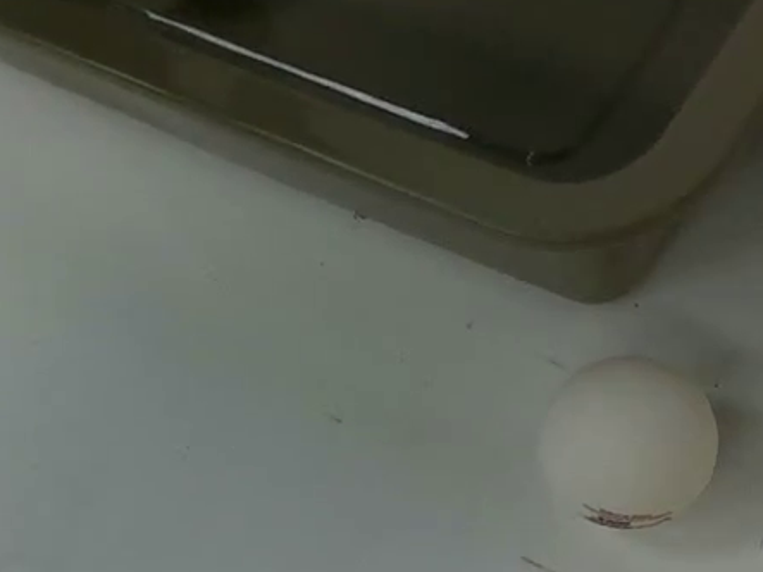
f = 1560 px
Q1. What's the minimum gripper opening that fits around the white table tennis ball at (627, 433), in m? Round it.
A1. 0.04 metres

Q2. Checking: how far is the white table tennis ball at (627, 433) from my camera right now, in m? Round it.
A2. 0.35 metres

